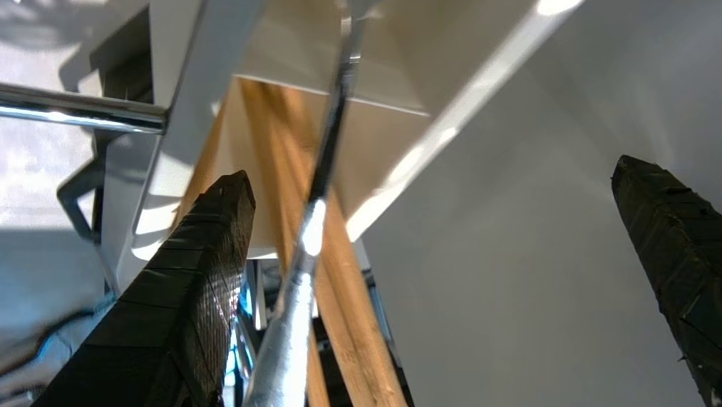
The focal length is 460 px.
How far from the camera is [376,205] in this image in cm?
17.0

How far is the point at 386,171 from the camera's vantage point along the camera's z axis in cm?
15.9

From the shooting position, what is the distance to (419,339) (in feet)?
0.66

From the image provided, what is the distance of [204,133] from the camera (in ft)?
0.41

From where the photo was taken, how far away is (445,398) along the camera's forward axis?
0.620ft

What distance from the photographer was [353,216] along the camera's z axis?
0.17 meters

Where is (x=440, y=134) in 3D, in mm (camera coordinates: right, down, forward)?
(26, -22, 148)

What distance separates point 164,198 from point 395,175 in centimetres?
7.2

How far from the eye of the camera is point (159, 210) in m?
0.15

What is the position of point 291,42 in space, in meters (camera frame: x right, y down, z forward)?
(-0.018, -0.043, 0.125)

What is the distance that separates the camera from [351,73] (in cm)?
12.8

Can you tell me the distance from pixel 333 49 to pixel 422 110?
0.03m

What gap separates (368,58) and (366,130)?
0.03 meters

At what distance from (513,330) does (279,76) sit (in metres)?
0.12

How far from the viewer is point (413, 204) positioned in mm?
209

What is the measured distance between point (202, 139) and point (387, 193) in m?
0.07

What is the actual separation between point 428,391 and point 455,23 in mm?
149

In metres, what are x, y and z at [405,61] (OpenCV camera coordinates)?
(0.014, -0.044, 0.143)
